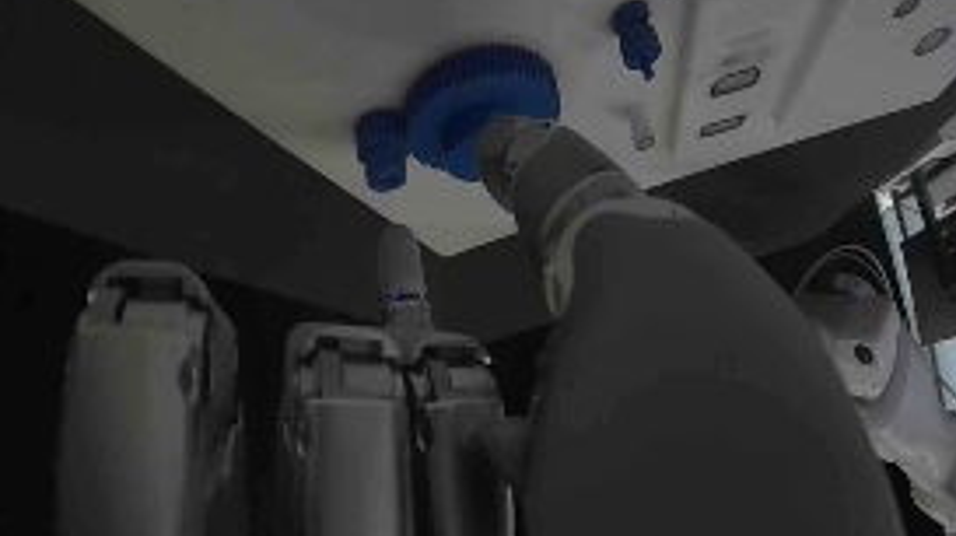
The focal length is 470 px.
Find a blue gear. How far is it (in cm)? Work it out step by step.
Position in the image: (456, 92)
Edge pixels: (413, 154), (537, 57)
Apparent span = √((537 − 413)² + (154 − 57)²) = 157 px
Real span ≈ 5.4 cm
Depth = focal length × real span / apparent span = 470 × 5.4 / 157 = 16.2 cm
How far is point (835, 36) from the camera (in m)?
0.168
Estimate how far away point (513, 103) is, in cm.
16.3
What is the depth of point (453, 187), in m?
0.245
